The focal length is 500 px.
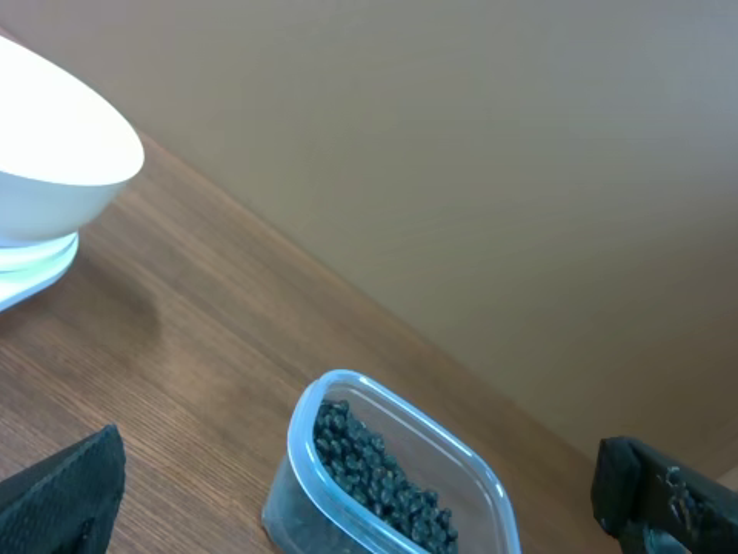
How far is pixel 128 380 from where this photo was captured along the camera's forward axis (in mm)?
312

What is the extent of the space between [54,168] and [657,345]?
66.8 cm

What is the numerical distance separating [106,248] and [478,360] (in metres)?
0.466

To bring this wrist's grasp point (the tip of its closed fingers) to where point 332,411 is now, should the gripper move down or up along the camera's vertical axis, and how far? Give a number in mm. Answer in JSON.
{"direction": "down", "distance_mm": 50}

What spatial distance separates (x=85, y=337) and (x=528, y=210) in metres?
0.472

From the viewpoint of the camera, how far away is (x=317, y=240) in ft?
2.072

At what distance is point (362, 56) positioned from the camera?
54.8 centimetres

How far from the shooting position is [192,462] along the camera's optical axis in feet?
0.972

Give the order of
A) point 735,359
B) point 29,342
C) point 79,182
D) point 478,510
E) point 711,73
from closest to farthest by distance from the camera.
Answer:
point 79,182
point 29,342
point 478,510
point 711,73
point 735,359

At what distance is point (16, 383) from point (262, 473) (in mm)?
150

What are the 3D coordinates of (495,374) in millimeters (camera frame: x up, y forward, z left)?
(-131, 669, -170)

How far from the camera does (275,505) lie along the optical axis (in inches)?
11.23

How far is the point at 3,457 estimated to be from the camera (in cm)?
23.4

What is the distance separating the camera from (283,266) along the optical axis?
561 mm

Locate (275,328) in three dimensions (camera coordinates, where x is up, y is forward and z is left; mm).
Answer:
(-47, 458, 85)

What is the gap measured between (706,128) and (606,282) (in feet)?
0.644

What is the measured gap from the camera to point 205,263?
46.6 cm

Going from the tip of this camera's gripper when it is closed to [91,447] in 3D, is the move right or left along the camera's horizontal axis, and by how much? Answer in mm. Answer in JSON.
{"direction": "left", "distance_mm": 46}

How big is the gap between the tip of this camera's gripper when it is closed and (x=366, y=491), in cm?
20.6

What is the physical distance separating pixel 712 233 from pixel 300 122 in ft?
1.617

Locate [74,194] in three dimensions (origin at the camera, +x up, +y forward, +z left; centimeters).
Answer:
(4.3, 25.9, 15.4)

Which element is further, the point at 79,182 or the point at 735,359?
the point at 735,359

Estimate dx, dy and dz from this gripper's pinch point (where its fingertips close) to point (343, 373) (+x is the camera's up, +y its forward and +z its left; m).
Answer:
(-0.029, 0.233, 0.016)

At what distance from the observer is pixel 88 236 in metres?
0.394

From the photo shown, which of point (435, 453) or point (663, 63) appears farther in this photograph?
point (663, 63)

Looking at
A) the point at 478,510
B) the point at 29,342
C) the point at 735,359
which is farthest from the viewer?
the point at 735,359

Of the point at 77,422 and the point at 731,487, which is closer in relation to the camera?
the point at 77,422
